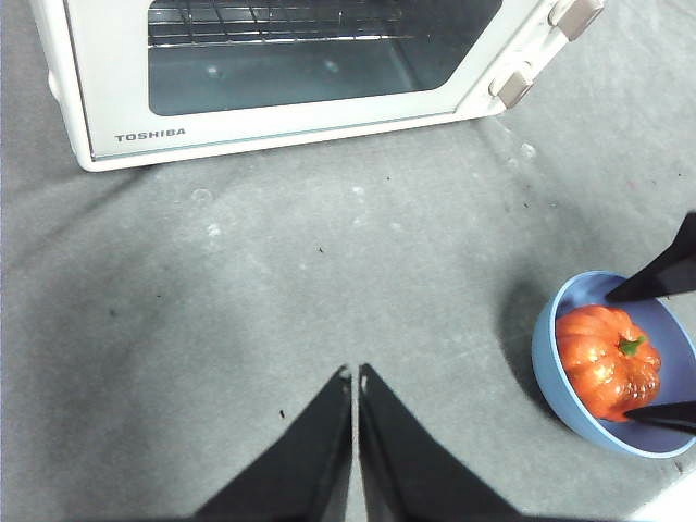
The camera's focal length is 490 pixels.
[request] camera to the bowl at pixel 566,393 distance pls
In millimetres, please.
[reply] ~332 mm.
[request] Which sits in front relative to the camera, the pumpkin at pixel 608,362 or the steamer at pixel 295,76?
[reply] The pumpkin.
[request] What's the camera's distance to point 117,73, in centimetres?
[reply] ~25.4 cm.
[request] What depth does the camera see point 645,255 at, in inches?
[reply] ~19.6 in.
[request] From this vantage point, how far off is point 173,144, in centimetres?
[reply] ~32.6 cm.
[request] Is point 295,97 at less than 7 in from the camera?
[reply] Nope.
